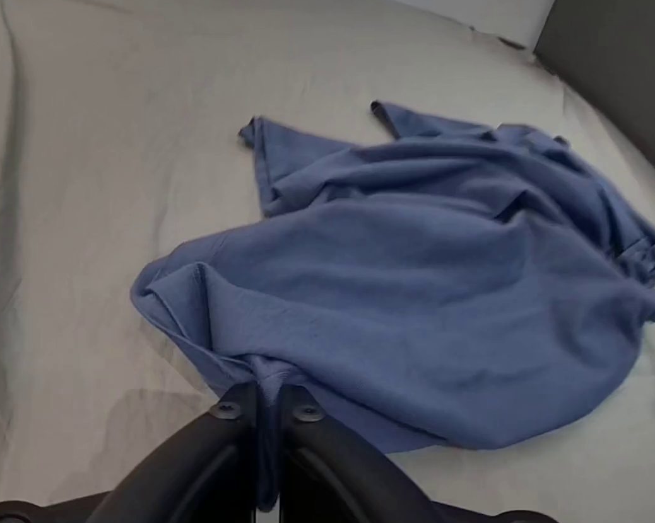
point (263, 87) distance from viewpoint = 33 centimetres
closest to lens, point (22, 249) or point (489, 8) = point (22, 249)
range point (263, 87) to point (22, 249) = 27 centimetres
